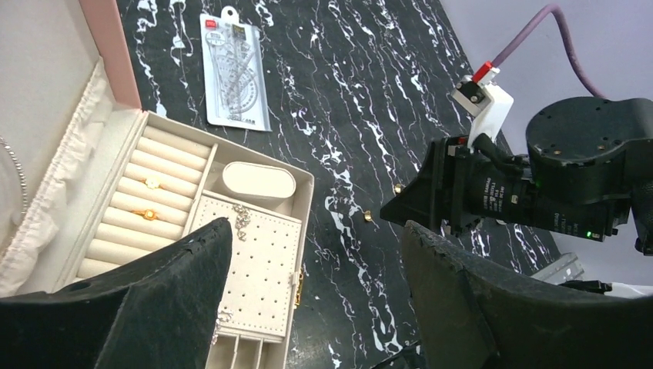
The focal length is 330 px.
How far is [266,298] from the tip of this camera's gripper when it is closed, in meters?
0.16

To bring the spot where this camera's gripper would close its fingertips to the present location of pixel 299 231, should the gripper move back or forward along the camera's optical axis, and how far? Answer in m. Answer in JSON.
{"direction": "forward", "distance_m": 0.169}

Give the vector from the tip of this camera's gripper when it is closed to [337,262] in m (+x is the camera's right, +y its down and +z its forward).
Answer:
(0.024, 0.077, 0.271)

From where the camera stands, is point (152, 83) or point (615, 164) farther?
point (152, 83)

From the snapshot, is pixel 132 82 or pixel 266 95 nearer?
pixel 132 82

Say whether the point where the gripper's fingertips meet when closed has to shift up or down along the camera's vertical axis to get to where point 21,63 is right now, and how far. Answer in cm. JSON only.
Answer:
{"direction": "up", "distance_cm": 7.9}

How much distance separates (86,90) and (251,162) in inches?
5.68

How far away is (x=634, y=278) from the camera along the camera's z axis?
643mm

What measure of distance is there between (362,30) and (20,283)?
0.62m

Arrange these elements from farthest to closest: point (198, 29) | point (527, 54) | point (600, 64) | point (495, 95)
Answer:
point (527, 54) → point (600, 64) → point (198, 29) → point (495, 95)

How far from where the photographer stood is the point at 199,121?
396 mm

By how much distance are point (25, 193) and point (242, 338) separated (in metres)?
0.17

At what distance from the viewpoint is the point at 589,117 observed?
0.710ft

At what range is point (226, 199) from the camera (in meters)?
0.30

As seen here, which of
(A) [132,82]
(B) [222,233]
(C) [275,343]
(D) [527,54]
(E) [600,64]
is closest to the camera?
(B) [222,233]

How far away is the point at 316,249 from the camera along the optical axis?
413 mm

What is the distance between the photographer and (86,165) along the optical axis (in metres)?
0.24

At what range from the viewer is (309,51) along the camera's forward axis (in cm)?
53.7

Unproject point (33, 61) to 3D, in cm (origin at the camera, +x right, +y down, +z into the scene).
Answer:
(-14.8, -6.5, 17.0)

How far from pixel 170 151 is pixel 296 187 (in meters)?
0.12

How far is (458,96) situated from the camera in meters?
0.32

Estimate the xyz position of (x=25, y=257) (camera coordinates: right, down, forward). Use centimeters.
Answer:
(-16.3, 3.8, 18.2)

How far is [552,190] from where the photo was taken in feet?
0.79

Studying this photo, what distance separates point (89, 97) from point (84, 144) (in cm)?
3.2

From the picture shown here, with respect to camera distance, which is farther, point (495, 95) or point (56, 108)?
point (495, 95)

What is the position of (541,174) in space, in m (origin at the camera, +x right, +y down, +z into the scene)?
(0.160, -0.009, 0.238)

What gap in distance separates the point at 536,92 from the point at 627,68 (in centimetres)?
15.1
